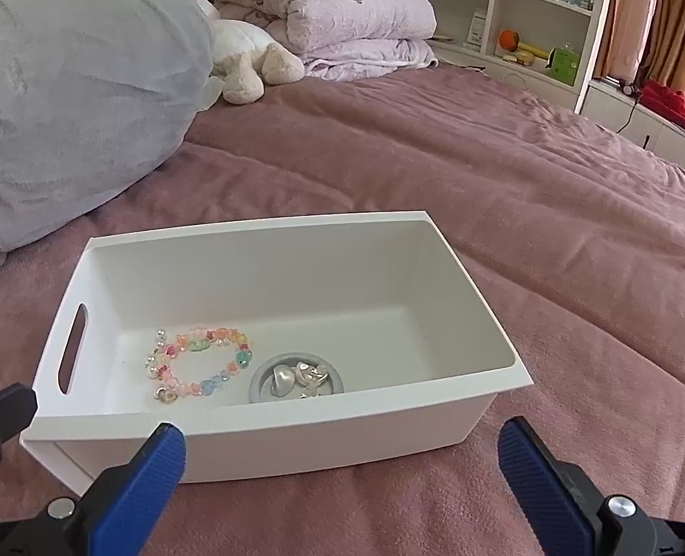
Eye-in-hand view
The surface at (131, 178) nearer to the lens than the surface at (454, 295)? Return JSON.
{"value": false}
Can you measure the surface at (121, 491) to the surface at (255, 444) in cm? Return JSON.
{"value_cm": 13.5}
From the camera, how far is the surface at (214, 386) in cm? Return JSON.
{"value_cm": 29.8}
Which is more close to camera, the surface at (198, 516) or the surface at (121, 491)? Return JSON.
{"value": "surface at (121, 491)"}
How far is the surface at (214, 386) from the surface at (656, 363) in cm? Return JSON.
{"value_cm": 43.6}
